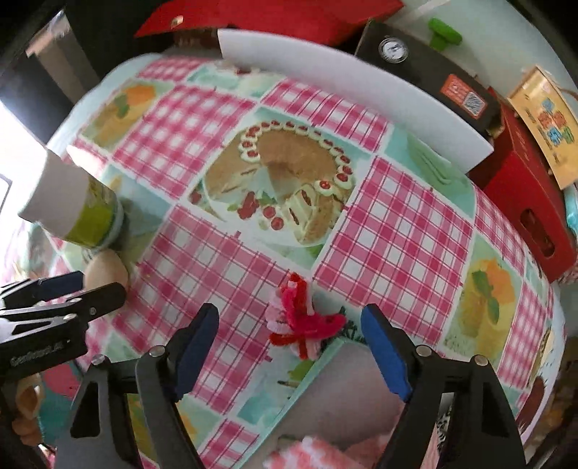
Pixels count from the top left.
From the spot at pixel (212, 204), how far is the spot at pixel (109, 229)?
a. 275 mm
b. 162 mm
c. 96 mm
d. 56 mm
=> c
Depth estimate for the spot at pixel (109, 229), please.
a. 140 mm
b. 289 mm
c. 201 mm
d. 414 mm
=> a
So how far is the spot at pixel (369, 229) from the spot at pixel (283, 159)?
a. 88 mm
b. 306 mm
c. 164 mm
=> a
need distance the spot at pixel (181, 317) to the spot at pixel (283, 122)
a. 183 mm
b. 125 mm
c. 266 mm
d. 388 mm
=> a
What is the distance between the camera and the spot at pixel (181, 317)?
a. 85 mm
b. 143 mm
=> b
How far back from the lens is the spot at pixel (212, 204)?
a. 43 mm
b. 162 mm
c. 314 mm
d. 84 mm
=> b
